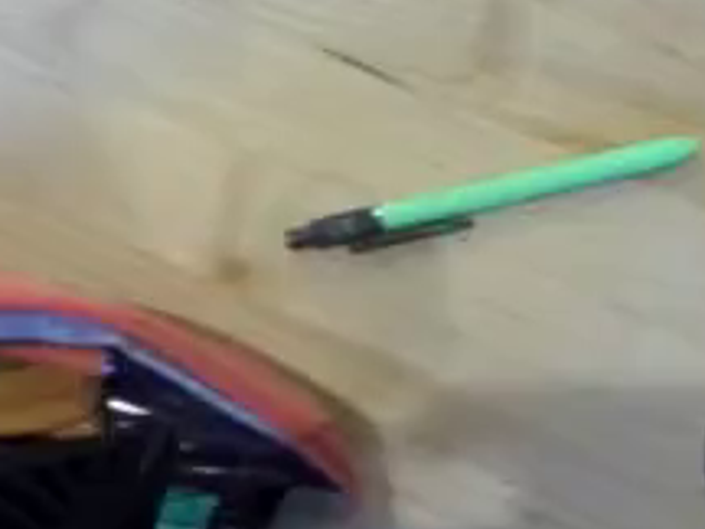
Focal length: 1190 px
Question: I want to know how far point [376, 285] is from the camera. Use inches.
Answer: 16.5 in

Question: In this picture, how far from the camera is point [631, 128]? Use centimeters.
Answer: 42.1 cm

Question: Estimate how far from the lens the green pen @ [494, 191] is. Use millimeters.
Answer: 414 mm

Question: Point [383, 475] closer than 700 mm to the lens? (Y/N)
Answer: Y

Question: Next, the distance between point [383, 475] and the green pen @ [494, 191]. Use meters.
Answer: 0.106 m

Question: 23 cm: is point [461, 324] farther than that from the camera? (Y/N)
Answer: Y

